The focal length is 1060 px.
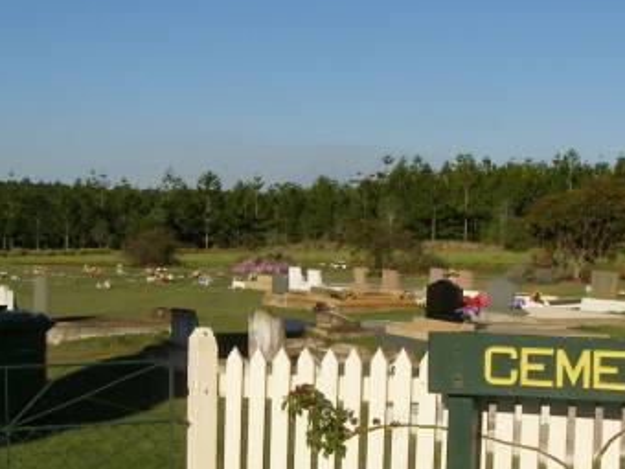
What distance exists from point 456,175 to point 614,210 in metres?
29.7

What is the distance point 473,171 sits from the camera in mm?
74604

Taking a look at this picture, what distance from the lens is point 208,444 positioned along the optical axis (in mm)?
5453

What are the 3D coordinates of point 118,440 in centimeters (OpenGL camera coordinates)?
(-187, -199, -1019)

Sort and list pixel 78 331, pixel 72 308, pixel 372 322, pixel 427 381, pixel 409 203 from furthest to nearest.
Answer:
pixel 409 203 > pixel 72 308 > pixel 372 322 > pixel 78 331 > pixel 427 381

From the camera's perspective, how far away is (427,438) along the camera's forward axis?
5.26m

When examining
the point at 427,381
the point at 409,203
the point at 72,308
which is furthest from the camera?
the point at 409,203

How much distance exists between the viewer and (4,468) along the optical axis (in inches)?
348

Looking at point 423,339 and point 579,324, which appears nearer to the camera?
point 423,339

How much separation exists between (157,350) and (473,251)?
45536 mm

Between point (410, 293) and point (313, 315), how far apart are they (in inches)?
216

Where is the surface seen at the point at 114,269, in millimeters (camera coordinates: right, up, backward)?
(-9237, -1638, -49662)

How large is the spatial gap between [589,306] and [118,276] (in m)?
22.9

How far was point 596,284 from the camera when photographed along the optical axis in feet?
94.8

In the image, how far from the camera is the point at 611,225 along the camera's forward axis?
43.8 metres

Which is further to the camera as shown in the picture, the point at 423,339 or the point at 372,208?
the point at 372,208

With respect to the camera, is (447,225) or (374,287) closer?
(374,287)

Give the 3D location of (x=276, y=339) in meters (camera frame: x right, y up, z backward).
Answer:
(-0.50, -1.47, -14.87)

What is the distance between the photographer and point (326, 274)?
4569 cm

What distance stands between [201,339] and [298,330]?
14398 millimetres

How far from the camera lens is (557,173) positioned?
7274 cm

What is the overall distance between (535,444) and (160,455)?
16.5 feet

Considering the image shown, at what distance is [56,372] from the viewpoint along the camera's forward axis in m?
15.6
